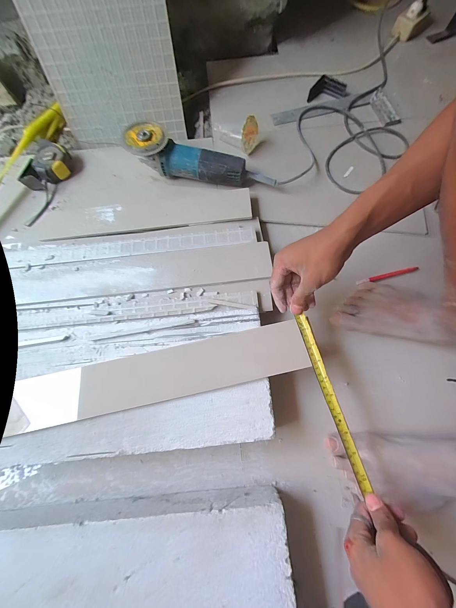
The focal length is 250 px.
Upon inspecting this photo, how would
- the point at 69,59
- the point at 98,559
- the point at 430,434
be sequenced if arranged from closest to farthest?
the point at 98,559 < the point at 430,434 < the point at 69,59

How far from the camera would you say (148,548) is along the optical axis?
32.5 centimetres

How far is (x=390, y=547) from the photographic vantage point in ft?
0.805

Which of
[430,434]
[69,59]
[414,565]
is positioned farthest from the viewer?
[69,59]

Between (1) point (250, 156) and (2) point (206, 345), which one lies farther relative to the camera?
(1) point (250, 156)

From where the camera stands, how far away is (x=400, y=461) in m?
0.367

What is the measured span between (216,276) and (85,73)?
570 millimetres

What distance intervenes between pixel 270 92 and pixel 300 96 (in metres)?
0.083

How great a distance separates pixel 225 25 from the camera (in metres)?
0.632

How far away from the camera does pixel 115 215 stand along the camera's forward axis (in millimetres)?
546

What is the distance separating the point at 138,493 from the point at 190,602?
0.152m

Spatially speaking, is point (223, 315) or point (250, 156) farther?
point (250, 156)

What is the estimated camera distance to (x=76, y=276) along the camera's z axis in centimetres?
47.5

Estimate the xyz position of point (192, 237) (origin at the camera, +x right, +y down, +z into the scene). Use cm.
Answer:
(-7.2, -13.4, 49.7)

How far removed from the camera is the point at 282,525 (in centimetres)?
32.9

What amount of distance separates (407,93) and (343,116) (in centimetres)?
17.8

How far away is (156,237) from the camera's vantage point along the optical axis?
0.502 meters

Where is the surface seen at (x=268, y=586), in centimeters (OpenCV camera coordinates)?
(5.1, 35.7, 31.1)

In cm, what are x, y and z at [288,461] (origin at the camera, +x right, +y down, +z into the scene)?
(10.2, 26.6, 41.5)

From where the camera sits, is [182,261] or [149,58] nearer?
[182,261]

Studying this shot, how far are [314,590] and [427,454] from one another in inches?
10.36

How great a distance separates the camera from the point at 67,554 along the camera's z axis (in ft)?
1.064

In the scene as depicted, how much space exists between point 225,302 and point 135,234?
0.815 feet
